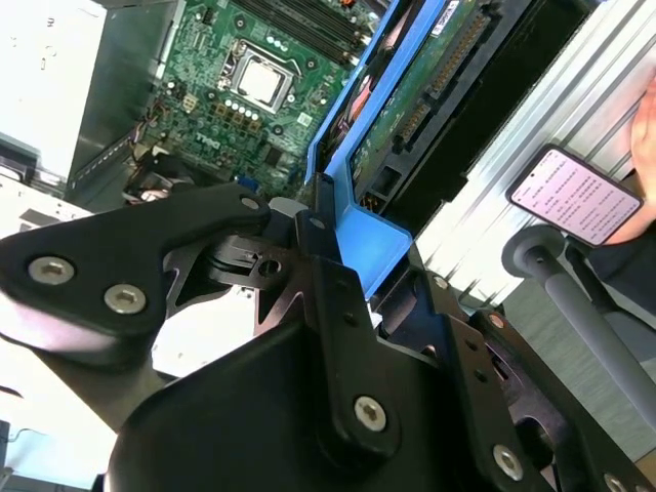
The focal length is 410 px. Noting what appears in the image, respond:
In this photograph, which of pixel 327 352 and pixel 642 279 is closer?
pixel 327 352

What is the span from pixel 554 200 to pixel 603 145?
0.079 metres

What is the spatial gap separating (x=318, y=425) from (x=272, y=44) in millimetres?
391

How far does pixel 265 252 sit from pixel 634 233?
622mm

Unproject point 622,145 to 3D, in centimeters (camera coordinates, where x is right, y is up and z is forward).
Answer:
(34.0, 11.4, 46.1)

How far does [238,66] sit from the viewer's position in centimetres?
38.9

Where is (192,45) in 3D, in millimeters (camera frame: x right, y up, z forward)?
(-129, 189, 383)

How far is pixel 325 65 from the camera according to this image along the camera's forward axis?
0.393 m

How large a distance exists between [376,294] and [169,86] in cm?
35.4

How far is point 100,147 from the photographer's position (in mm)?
344

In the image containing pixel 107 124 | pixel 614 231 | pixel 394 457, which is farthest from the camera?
pixel 614 231

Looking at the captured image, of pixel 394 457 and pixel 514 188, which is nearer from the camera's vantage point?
pixel 394 457

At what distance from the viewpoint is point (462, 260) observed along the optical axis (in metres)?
0.545

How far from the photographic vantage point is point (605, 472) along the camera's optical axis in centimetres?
8.1

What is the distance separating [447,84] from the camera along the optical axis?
0.116m

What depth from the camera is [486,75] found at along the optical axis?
0.112m

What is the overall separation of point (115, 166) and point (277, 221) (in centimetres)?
33.9

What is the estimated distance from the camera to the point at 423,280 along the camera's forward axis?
0.413 ft

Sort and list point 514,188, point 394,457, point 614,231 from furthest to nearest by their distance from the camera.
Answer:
point 614,231 → point 514,188 → point 394,457

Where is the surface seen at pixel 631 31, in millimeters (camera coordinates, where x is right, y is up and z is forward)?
(303, 212, 400)

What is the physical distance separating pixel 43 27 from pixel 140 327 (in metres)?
0.277

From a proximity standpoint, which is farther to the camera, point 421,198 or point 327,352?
point 421,198

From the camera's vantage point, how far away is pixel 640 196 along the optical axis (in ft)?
1.617
